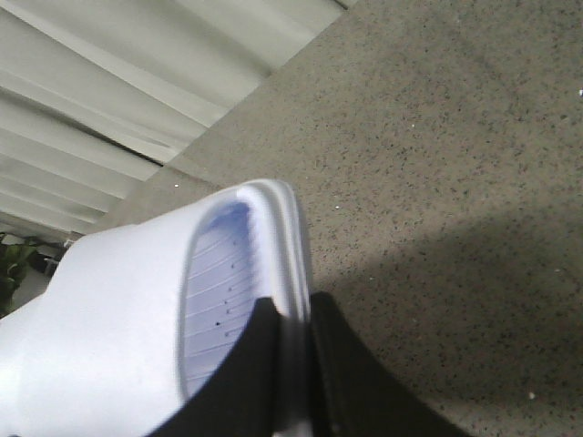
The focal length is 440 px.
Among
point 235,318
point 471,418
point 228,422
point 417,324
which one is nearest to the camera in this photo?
point 228,422

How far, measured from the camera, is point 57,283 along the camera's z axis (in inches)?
6.28

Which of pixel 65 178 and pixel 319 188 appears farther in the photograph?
pixel 65 178

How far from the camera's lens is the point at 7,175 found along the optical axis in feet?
3.83

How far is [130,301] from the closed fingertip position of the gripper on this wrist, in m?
0.05

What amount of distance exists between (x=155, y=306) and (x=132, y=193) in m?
1.11

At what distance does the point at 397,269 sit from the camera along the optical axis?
329mm

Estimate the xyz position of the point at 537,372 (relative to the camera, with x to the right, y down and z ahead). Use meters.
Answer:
(0.124, 0.083, 0.229)

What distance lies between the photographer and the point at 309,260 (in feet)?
0.38

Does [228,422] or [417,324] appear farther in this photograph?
[417,324]

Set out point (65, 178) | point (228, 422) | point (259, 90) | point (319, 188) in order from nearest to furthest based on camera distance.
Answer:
point (228, 422) < point (319, 188) < point (259, 90) < point (65, 178)

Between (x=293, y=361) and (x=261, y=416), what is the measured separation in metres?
0.03

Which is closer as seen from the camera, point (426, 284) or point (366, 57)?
point (426, 284)

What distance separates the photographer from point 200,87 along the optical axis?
73.8 centimetres

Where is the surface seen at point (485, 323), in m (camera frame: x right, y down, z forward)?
(0.111, 0.066, 0.260)

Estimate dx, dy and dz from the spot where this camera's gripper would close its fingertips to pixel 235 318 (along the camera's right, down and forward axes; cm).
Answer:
(-2.2, 0.8, 4.7)

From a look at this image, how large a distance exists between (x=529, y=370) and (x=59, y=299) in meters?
0.22

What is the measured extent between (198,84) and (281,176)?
29.3 centimetres

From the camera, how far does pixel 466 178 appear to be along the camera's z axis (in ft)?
1.02

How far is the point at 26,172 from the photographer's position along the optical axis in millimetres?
1154

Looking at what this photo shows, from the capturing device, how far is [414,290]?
0.31m

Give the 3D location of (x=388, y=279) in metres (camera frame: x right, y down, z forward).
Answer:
(0.070, 0.052, 0.333)

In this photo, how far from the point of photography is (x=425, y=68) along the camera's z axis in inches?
15.40

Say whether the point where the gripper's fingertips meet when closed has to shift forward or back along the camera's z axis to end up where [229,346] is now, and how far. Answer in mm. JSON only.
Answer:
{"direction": "forward", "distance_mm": 46}

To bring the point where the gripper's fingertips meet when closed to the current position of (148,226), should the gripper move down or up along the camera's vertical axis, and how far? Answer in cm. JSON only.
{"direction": "up", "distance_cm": 2.6}

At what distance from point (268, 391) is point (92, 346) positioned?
8.3 centimetres

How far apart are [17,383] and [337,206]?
1.006ft
